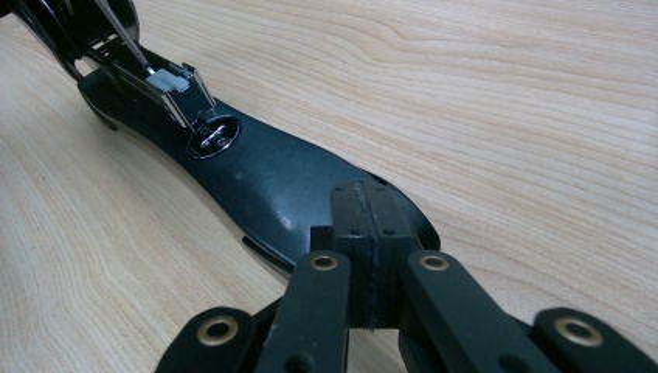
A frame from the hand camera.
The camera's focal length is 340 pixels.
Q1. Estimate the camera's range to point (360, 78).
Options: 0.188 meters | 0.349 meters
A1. 0.188 meters

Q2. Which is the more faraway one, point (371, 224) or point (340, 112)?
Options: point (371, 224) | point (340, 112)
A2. point (340, 112)

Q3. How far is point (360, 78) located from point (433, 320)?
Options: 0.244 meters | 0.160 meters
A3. 0.160 meters

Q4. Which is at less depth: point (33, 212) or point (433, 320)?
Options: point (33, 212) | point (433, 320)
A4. point (433, 320)

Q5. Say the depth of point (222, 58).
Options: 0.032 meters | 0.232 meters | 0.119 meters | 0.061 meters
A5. 0.232 meters

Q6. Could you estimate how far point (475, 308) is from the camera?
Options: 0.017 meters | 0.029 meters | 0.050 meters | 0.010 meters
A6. 0.050 meters

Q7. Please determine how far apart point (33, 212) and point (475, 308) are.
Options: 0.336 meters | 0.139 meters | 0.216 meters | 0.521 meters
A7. 0.216 meters

